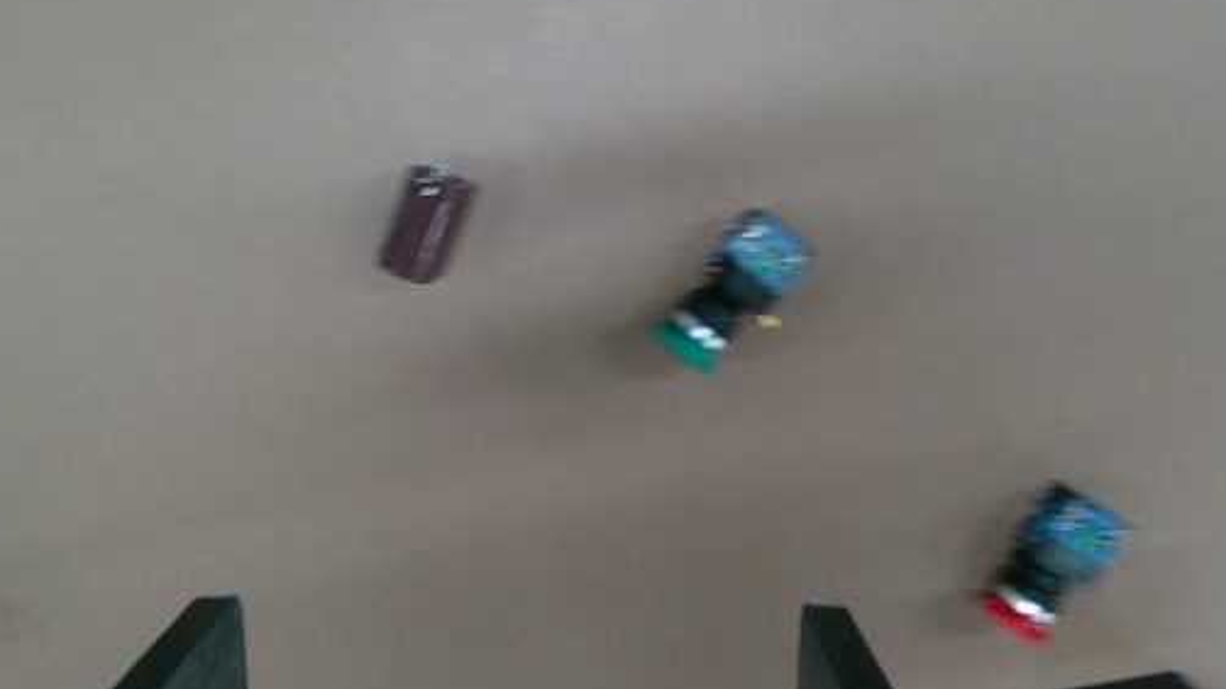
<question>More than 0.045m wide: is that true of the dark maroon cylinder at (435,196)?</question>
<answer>Nope.</answer>
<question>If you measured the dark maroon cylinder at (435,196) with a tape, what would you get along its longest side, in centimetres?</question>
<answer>5.6cm.</answer>
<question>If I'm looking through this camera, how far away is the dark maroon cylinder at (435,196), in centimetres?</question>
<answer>44.0cm.</answer>
